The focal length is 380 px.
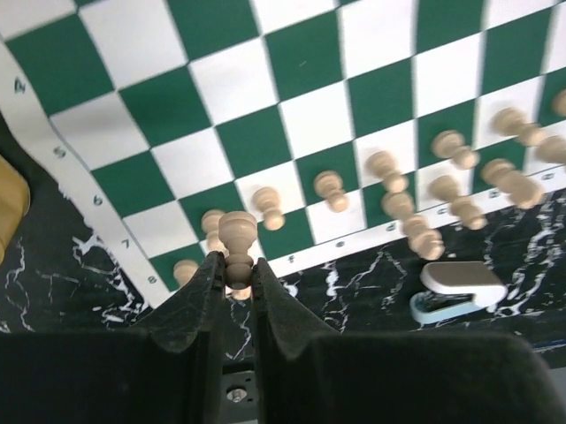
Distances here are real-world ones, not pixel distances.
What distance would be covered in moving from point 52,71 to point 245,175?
0.113 meters

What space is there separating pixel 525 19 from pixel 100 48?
212 mm

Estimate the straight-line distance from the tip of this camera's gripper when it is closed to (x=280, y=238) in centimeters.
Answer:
11.7

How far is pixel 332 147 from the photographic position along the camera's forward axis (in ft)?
0.750

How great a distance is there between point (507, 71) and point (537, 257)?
0.187 meters

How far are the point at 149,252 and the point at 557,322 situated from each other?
16.45 inches

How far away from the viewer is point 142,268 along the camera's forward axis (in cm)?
25.5

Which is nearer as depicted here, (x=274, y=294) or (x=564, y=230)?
(x=274, y=294)

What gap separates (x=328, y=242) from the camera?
276mm

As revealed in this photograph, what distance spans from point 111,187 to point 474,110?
0.709 ft

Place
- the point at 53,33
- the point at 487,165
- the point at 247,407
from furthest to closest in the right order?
the point at 247,407
the point at 487,165
the point at 53,33

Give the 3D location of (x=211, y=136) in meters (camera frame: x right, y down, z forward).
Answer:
(-0.039, -0.041, 0.207)

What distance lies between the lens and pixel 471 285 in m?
0.300

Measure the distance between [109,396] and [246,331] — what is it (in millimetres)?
310

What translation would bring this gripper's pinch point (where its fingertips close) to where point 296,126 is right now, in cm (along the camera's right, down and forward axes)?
(2.5, -6.7, 6.7)

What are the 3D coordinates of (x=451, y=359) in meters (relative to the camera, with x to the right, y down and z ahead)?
(0.014, 0.012, 0.034)

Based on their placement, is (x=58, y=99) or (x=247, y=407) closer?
(x=58, y=99)

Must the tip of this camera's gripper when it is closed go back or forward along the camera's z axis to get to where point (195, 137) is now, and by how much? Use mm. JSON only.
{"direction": "forward", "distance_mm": 57}

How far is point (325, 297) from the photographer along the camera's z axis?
317 mm

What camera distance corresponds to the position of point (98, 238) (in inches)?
9.21

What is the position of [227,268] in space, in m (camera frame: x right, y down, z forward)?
(-0.019, 0.020, 0.130)

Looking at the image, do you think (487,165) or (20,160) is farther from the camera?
(487,165)

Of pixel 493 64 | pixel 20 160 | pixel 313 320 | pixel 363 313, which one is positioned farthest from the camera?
pixel 363 313

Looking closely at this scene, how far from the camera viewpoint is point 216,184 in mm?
227

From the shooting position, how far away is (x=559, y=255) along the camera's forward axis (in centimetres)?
34.6

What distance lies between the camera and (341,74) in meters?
0.203

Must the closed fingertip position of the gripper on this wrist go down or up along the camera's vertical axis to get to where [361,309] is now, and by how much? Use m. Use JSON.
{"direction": "down", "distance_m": 0.065}
